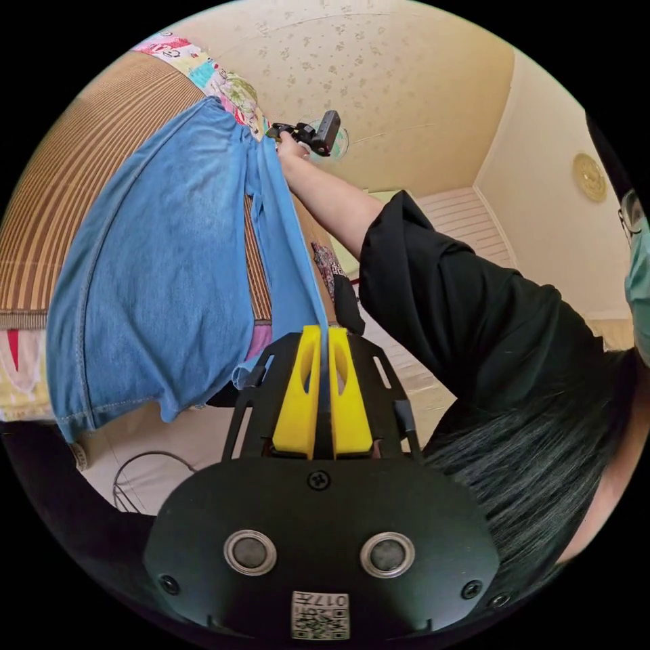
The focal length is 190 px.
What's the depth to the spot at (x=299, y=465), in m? 0.05
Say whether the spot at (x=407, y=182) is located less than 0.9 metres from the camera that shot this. Nope.
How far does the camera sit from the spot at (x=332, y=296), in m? 0.88
